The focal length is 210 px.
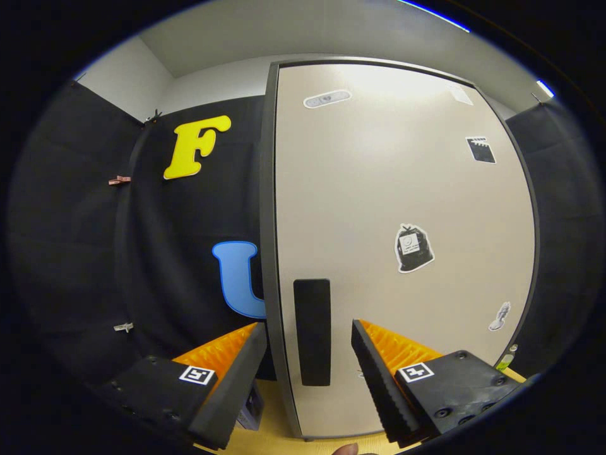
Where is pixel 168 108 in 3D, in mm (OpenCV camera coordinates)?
(-654, -671, 675)

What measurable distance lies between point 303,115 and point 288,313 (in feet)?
0.746

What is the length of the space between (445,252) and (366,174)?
11.3cm

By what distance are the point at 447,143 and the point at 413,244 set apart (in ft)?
0.451

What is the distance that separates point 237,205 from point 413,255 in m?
0.571

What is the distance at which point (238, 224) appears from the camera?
2.076ft

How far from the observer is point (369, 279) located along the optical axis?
6.58 inches

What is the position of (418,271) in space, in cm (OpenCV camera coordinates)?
(10.4, 4.4, 16.2)

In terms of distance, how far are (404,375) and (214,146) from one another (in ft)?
2.601

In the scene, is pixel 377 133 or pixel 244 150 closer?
pixel 377 133

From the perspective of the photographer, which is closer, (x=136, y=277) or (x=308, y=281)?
(x=308, y=281)

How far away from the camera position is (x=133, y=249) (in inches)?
23.15

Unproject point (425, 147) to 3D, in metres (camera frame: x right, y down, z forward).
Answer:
(0.124, -0.096, 0.171)

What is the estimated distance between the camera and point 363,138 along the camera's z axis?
0.180 metres

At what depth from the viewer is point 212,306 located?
620 mm

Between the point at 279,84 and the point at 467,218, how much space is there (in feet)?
0.929

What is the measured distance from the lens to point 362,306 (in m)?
0.165

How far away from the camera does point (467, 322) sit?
5.73 inches

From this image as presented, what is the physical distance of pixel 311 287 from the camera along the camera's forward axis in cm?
16.8

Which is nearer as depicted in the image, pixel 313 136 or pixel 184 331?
pixel 313 136

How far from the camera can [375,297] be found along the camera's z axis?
165 millimetres
